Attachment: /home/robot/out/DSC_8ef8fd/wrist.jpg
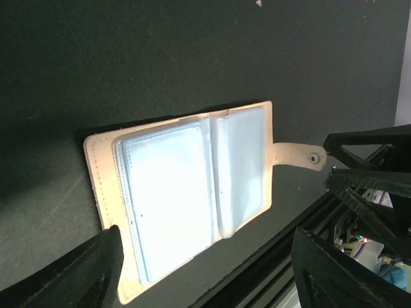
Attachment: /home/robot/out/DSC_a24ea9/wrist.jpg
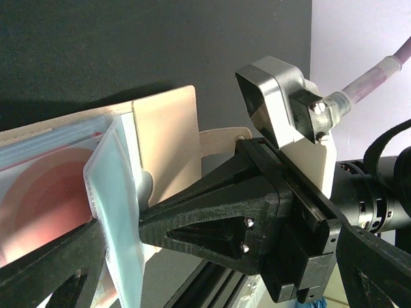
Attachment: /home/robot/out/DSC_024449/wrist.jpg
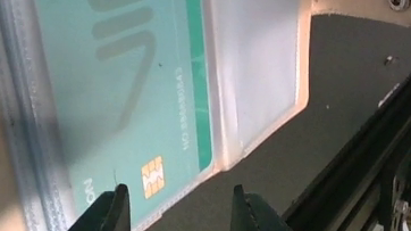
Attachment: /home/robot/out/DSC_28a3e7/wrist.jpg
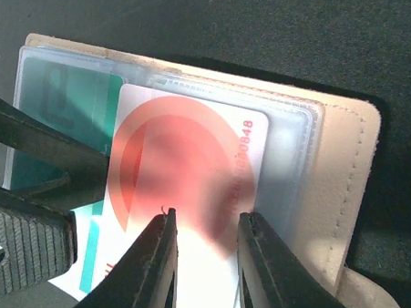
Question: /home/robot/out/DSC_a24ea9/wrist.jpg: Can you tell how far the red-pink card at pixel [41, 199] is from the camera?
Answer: The red-pink card at pixel [41, 199] has a depth from the camera of 10.6 cm.

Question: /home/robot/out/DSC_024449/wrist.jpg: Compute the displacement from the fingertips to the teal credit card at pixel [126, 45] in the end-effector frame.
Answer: In the tool frame, the teal credit card at pixel [126, 45] is offset from the fingertips by 1.4 cm left, 2.5 cm up and 3.4 cm forward.

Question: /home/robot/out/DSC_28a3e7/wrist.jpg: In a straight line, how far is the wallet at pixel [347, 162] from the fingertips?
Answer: Distance from the claw tips to the wallet at pixel [347, 162] is estimated at 4.0 cm.

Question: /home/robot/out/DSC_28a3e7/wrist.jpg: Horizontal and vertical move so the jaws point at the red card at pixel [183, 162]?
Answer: In the wrist camera view, aligning the jaws with the red card at pixel [183, 162] takes a move of 0.7 cm left and 1.1 cm up.

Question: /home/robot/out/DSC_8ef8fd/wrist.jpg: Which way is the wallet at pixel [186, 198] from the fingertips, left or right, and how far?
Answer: The lateral shift required before the jaws line up with the wallet at pixel [186, 198] is 1.5 cm left.

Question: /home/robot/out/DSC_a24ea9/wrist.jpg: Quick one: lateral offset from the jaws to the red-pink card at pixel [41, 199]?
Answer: The lateral offset of the red-pink card at pixel [41, 199] from the gripper fingertips is 7.2 cm left.

